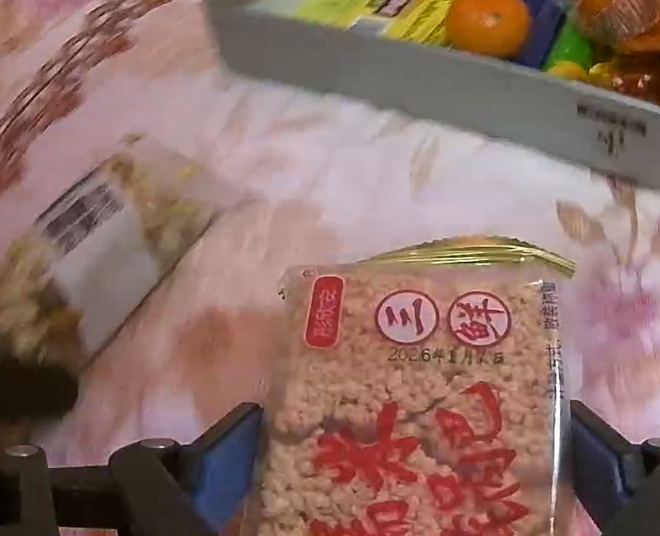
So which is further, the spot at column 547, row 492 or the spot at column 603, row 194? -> the spot at column 603, row 194
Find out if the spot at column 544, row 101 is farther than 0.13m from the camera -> yes
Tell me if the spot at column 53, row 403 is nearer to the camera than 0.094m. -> no
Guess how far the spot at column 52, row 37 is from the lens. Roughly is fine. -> 0.33m
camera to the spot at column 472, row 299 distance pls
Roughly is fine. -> 0.14m
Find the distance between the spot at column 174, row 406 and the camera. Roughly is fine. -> 0.18m
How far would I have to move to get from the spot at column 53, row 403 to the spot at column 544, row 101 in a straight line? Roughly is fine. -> 0.18m
